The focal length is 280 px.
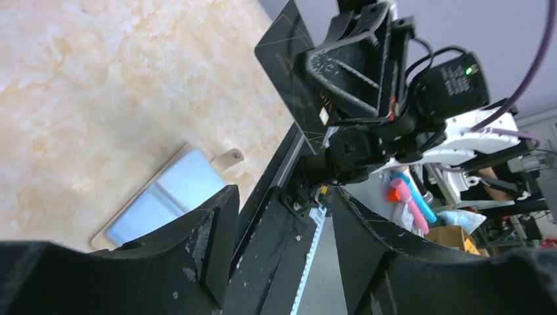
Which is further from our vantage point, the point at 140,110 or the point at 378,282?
the point at 140,110

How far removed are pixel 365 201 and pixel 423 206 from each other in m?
0.303

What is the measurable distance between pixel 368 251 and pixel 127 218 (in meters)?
0.269

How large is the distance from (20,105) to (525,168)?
108.8cm

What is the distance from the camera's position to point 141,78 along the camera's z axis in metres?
0.348

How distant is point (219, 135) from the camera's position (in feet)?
1.356

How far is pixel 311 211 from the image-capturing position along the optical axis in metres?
0.514

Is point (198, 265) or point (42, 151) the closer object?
point (198, 265)

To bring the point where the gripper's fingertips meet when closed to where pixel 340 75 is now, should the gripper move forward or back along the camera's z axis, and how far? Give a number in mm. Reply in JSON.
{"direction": "forward", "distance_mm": 54}

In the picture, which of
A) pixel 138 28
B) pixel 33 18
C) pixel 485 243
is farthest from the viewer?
pixel 485 243

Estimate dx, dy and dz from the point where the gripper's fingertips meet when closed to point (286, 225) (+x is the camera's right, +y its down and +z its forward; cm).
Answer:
(0.6, 9.0, 30.7)

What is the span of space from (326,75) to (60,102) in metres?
0.261

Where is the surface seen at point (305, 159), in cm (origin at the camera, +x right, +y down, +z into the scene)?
(4.0, 0.3, 52.1)

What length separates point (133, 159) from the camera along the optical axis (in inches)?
12.22

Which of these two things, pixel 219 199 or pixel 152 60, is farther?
pixel 152 60

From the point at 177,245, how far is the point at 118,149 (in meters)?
0.274

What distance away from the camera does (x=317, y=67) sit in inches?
7.06

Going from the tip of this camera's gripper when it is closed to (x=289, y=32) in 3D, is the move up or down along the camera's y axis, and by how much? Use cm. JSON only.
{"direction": "up", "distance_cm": 9.3}

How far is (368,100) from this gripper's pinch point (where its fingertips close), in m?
0.116

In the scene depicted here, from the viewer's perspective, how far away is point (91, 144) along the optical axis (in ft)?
0.930

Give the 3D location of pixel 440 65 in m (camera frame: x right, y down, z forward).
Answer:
(0.157, -0.092, 0.281)

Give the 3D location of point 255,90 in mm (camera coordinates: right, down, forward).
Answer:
(-49, -121, 510)

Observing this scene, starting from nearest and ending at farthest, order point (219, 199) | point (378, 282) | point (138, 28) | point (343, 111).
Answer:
point (378, 282), point (219, 199), point (343, 111), point (138, 28)

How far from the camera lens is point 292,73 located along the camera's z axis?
0.169 meters

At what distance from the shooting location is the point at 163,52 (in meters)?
0.385

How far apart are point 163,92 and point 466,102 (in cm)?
34.4

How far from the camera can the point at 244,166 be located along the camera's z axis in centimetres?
43.3
